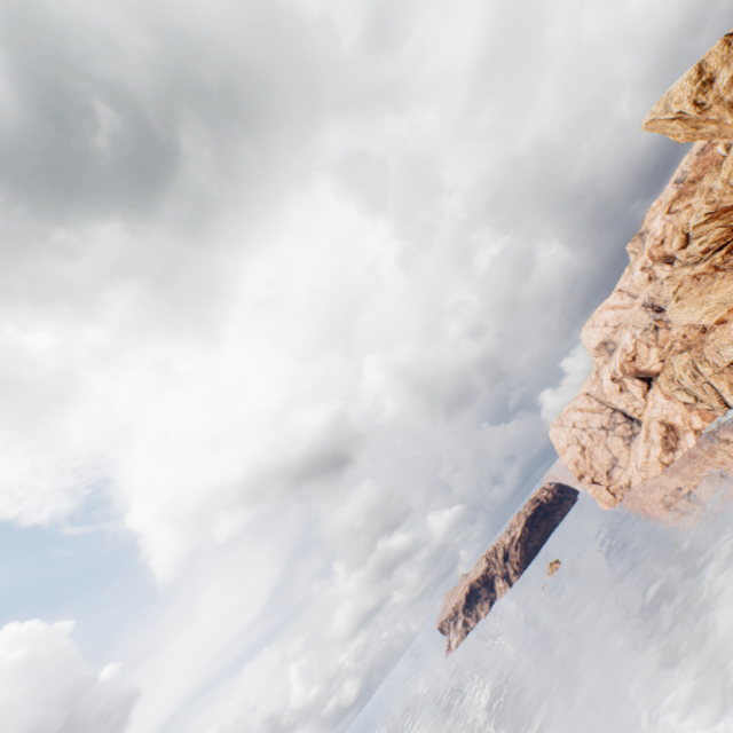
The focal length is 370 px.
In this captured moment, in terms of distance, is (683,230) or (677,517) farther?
(683,230)

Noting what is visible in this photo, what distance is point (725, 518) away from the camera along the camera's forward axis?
193 feet

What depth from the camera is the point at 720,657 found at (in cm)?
4134

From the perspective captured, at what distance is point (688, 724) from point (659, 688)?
7.82 metres

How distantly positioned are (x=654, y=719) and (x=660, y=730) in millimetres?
1873

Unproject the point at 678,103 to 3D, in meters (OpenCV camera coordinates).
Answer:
(44.25, -37.27, 51.97)

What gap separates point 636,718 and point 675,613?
1573cm

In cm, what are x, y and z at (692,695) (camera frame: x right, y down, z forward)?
(3665, 3703, 4122)

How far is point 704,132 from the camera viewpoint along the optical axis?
55.8m

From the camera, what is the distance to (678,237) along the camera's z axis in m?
78.8

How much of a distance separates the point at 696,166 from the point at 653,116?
36.2 m

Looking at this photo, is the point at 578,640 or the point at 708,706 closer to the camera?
the point at 708,706

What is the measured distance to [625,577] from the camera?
7412 centimetres

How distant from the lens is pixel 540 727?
6359cm

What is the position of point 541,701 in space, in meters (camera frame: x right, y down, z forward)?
(33.12, 63.53, 69.50)

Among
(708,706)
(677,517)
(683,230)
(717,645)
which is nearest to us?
(708,706)

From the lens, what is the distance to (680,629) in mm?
50156

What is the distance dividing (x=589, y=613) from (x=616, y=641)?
18.0 metres

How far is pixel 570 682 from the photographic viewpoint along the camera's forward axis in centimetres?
6512

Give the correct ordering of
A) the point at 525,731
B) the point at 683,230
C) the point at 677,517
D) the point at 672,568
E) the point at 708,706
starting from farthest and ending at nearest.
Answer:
the point at 683,230 → the point at 677,517 → the point at 525,731 → the point at 672,568 → the point at 708,706

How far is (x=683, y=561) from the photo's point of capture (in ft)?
199

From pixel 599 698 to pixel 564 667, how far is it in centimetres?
1815
